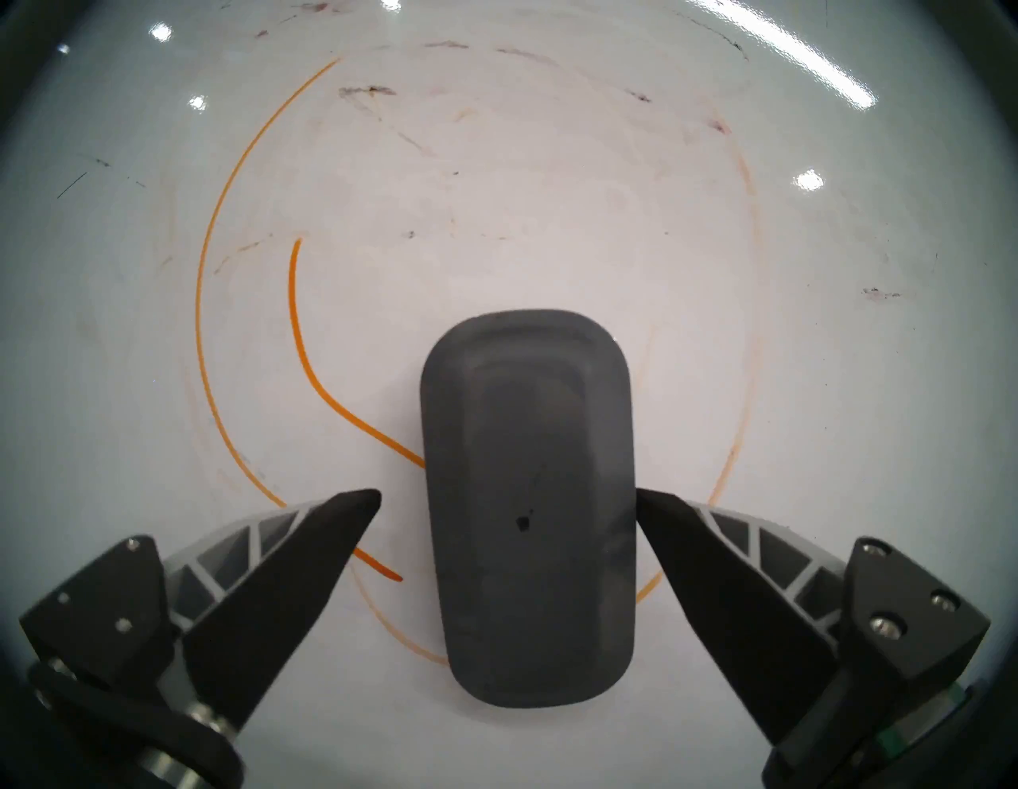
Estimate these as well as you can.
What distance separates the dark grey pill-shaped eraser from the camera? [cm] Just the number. 10.5
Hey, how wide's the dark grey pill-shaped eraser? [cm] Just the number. 5.9
